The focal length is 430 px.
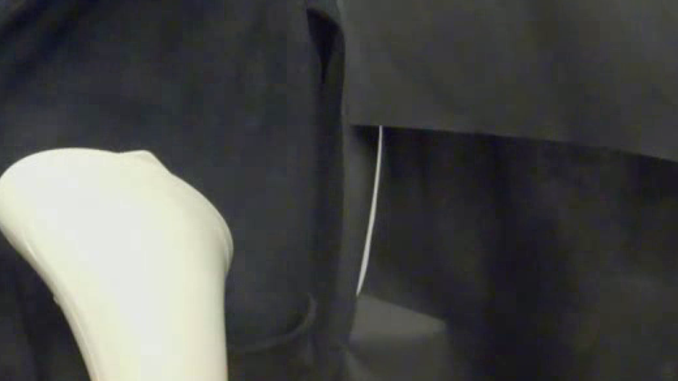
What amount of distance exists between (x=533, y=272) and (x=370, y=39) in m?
0.536

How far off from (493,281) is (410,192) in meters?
0.245

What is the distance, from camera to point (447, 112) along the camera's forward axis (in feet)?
2.240

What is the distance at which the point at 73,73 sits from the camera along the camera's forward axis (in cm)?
12.9

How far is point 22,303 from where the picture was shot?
113 millimetres

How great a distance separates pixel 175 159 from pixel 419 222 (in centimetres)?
68.5

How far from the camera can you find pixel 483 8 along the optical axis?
60.1 centimetres

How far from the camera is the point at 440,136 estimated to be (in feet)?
2.477

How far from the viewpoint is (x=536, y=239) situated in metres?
0.626

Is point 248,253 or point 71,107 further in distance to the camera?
point 248,253

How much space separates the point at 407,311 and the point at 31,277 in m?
0.770

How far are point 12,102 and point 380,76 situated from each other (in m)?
0.718

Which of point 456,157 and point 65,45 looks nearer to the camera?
point 65,45

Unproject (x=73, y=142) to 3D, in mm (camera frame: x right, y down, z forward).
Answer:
(-90, -22, 128)

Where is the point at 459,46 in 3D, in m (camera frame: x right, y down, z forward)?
(0.217, -0.263, 0.648)

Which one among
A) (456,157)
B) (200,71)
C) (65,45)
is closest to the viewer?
(65,45)

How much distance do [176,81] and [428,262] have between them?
696 mm

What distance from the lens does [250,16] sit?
7.02 inches

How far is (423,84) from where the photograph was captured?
71.0cm

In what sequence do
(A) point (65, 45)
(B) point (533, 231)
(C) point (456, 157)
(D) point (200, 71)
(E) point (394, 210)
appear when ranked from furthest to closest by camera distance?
(E) point (394, 210) > (C) point (456, 157) > (B) point (533, 231) > (D) point (200, 71) > (A) point (65, 45)

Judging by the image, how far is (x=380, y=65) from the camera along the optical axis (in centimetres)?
77.0

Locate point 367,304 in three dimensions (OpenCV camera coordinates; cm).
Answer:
(6.9, 26.4, 86.6)

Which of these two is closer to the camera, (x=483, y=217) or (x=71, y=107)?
(x=71, y=107)
